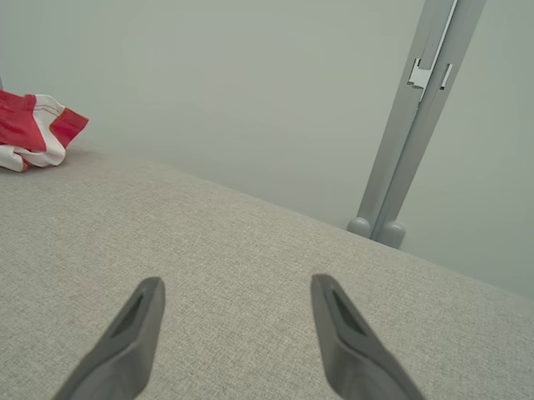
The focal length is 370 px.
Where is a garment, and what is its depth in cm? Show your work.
Position in the image: (11, 131)
Endpoints: (1, 166), (14, 95)
Apparent size = √((14 - 1)² + (166 - 95)²) = 72 px
Physical size ≈ 7.9 cm
Distance = focal length · physical size / apparent size = 370 · 7.9 / 72 = 40.6 cm
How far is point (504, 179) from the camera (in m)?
0.529
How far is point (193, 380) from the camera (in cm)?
21.3
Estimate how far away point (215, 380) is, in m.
0.214
